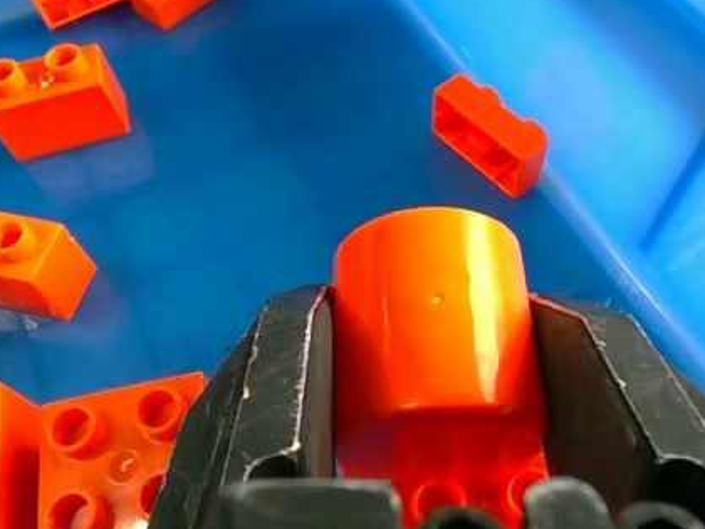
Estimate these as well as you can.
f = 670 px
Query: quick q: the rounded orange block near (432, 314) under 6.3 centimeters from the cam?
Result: Nope.
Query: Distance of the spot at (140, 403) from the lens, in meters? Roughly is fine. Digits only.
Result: 0.12
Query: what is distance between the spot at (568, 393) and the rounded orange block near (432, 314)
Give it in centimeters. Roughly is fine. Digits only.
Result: 2
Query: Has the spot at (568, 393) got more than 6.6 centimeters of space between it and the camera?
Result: Yep.
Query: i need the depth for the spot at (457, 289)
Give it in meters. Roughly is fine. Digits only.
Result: 0.09
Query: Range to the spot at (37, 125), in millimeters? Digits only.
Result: 180
